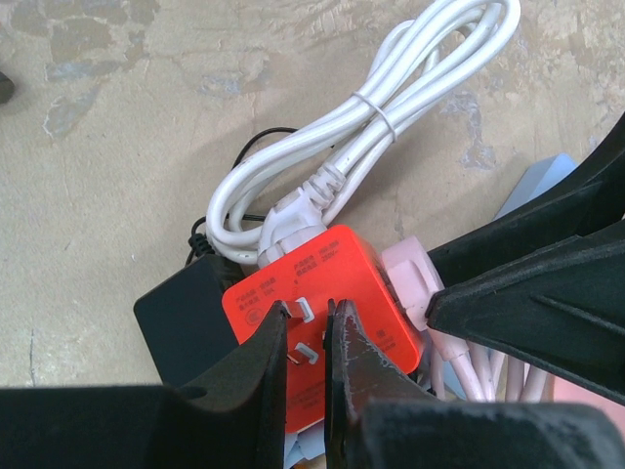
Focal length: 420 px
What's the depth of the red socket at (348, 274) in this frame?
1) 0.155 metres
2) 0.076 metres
1
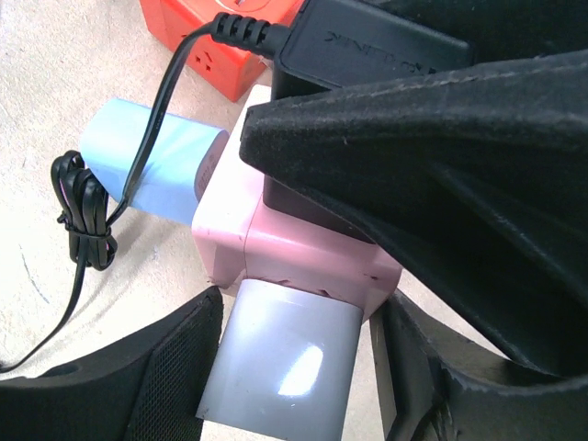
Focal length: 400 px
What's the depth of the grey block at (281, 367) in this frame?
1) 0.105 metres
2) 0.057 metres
1
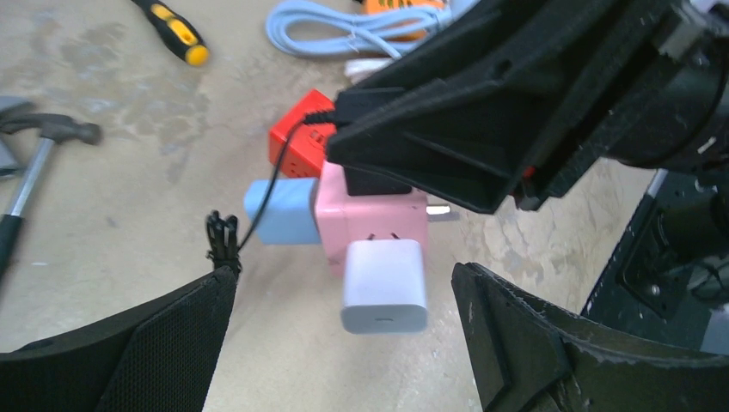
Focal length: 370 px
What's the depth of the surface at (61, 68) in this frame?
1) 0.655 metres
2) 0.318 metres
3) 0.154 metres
2
